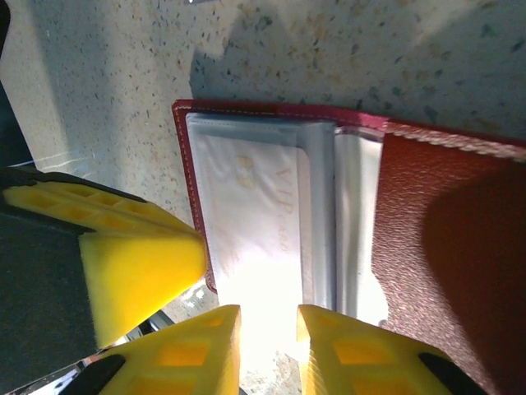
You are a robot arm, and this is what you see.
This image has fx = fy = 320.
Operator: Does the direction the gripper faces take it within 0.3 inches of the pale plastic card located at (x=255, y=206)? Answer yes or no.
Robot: no
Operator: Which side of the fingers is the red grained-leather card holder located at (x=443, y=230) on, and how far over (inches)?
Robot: right: 1.6 inches
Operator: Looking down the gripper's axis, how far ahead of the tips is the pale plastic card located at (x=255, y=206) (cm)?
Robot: 3.4 centimetres
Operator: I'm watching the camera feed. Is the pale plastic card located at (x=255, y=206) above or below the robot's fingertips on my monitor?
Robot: above
